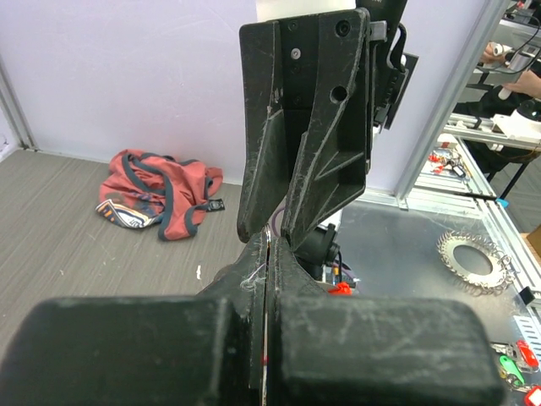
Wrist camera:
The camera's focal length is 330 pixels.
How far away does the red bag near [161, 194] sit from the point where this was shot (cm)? Around 73.2 cm
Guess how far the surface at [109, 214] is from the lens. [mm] Around 697 mm
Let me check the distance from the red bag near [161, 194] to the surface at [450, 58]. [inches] Around 26.1 in
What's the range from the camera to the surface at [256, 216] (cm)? Around 16.7 cm
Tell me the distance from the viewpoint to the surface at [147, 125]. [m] Around 0.825 m
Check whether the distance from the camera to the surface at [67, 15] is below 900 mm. Yep
